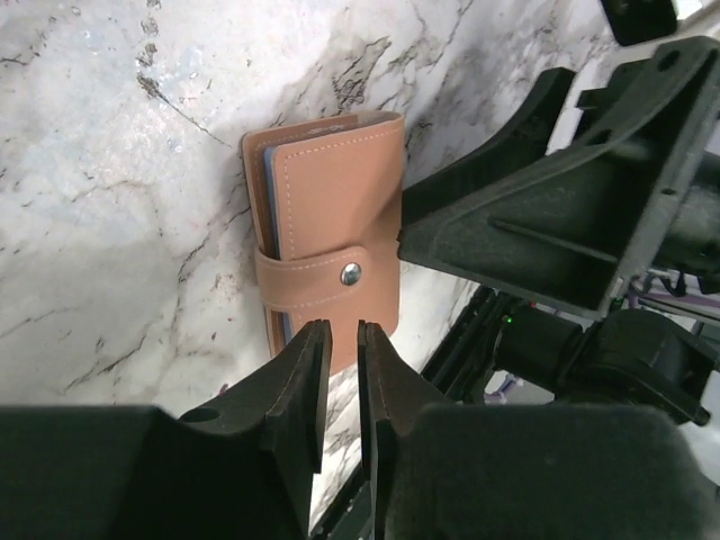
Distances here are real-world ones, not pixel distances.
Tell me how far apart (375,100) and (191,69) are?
8.8cm

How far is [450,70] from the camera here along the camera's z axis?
0.770 ft

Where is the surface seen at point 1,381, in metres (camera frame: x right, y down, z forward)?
(-0.103, 0.030, 0.124)

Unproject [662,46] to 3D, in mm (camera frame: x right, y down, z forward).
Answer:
(106, -81, 155)

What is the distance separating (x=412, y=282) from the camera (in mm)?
273

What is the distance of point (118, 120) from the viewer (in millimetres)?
126

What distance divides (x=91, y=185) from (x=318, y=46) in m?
0.097

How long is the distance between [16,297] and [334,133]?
0.359 feet

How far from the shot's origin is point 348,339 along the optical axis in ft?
0.638

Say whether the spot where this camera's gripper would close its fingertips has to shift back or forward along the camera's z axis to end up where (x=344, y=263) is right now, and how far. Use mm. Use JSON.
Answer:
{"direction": "forward", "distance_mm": 25}

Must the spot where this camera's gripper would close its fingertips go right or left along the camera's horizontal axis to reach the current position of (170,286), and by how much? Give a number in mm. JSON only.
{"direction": "left", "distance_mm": 61}

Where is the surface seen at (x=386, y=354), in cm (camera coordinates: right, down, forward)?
(0.6, 1.9, 10.8)

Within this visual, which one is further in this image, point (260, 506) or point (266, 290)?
point (266, 290)

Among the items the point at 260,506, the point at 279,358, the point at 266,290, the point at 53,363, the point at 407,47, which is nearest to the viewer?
the point at 260,506

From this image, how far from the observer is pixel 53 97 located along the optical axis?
11.3 cm

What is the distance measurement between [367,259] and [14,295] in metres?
0.116

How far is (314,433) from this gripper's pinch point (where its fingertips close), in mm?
51

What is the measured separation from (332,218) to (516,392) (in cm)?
38.9

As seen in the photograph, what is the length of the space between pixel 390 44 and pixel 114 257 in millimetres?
146

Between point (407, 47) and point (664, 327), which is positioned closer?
point (407, 47)

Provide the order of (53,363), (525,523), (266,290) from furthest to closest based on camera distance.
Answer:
(266,290) > (53,363) > (525,523)

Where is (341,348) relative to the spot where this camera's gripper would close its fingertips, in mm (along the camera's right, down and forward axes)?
(-3, 13, 44)

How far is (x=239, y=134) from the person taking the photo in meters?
0.155

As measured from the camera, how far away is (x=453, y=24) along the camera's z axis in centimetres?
22.5

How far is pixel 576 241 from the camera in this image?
6.73 inches

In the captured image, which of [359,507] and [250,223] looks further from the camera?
[359,507]

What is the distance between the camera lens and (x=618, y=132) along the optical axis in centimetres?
15.0
